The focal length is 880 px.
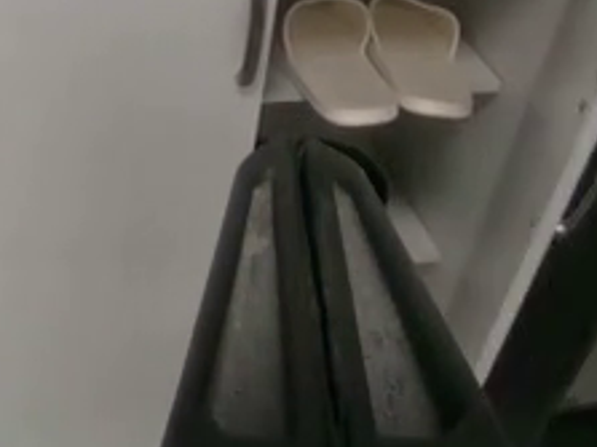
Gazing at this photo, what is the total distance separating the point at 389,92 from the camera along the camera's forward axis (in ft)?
2.226

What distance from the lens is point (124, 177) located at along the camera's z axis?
0.592 metres

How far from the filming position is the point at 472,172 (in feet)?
2.592

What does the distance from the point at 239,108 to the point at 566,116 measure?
0.251 m

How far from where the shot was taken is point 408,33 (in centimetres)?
72.9

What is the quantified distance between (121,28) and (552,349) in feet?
2.111

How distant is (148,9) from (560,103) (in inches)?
12.80

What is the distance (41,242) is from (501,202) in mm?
380

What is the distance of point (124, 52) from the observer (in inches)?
20.73

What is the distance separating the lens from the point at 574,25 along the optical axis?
0.637 m

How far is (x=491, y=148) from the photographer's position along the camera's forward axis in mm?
756

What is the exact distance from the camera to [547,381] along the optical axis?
0.988m

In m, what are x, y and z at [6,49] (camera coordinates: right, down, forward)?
(-0.171, -0.102, 0.498)

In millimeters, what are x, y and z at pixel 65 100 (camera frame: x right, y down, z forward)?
(-146, -77, 535)

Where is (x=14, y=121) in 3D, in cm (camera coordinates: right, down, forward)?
(-17.8, -6.4, 53.2)

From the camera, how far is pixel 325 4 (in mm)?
710
